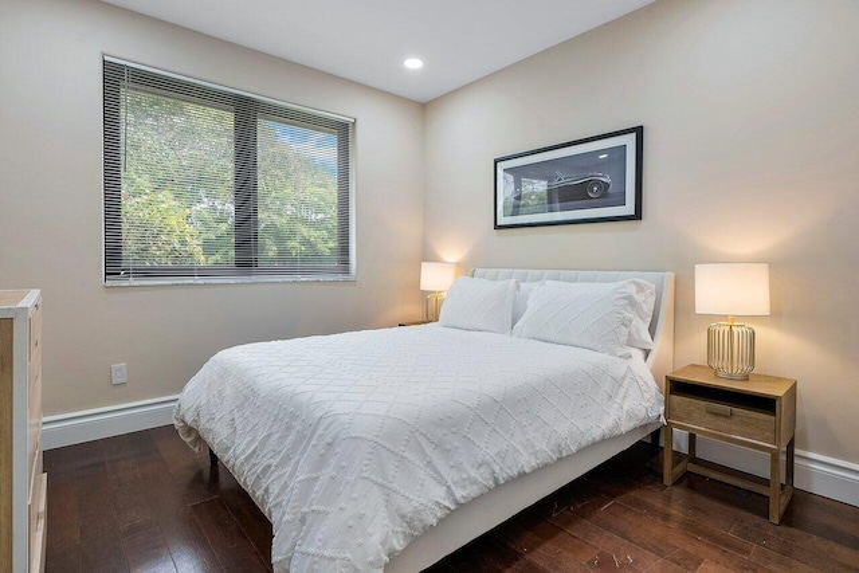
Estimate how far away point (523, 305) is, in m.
3.05
